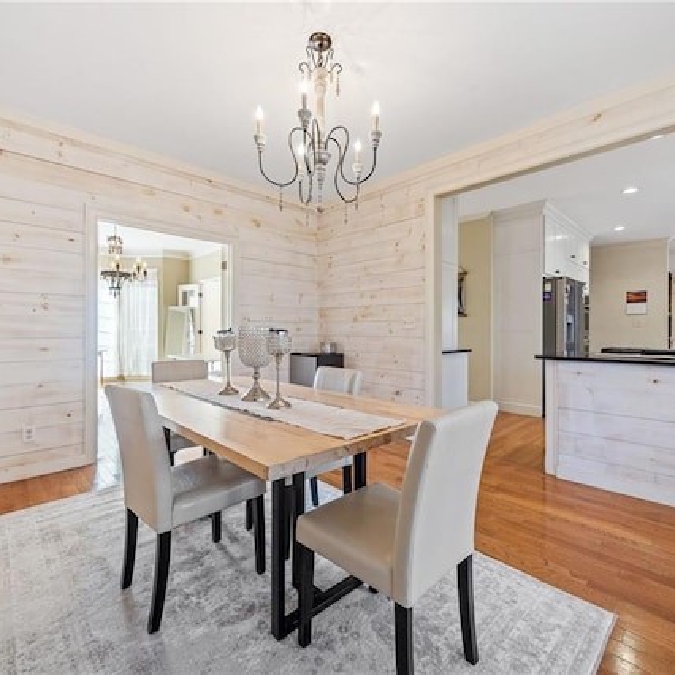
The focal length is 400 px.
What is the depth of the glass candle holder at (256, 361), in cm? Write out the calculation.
Edges: (251, 327), (259, 402)
True size ≈ 36.2 cm
Size in pixels = √((259 − 251)² + (402 − 327)²) = 75 px
Depth = focal length × true size / size in pixels = 400 × 36.2 / 75 = 193.1 cm
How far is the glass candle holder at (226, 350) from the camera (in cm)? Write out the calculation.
Edges: (224, 328), (226, 395)
True size ≈ 34.1 cm
Size in pixels = √((226 − 224)² + (395 − 328)²) = 67 px
Depth = focal length × true size / size in pixels = 400 × 34.1 / 67 = 203.6 cm
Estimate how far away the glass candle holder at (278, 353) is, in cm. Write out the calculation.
Edges: (279, 328), (278, 409)
True size ≈ 37.5 cm
Size in pixels = √((279 − 278)² + (409 − 328)²) = 81 px
Depth = focal length × true size / size in pixels = 400 × 37.5 / 81 = 185.2 cm
